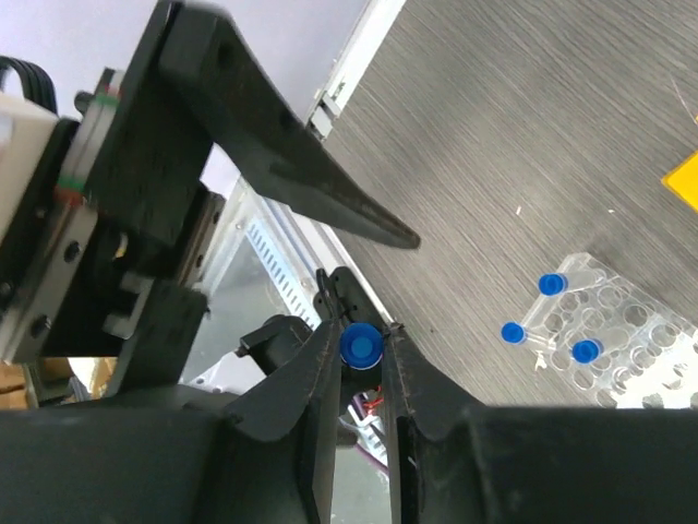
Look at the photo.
1. Point <497, 178> vs point <48, 182>, which is nearer the lens? Tell me briefly.
The nearer to the camera, of point <497, 178> and point <48, 182>, is point <48, 182>.
2. How much distance separates the camera from point <280, 252>? Tell me briefly.
Point <280, 252> is at a depth of 60.2 cm.
3. whats closer to the camera point <470, 452> or point <688, 333>
Tell me briefly.
Checking point <470, 452> against point <688, 333>, the one with less depth is point <470, 452>.
4. How much deeper does point <411, 120> sit in the image than point <178, 333>? Tell me briefly.
Compared with point <178, 333>, point <411, 120> is farther from the lens by 25.9 cm.
5. What is the true 3D distance from point <497, 178> to point <48, 182>? Tell me briefly.
Point <497, 178> and point <48, 182> sit about 33.1 cm from each other.
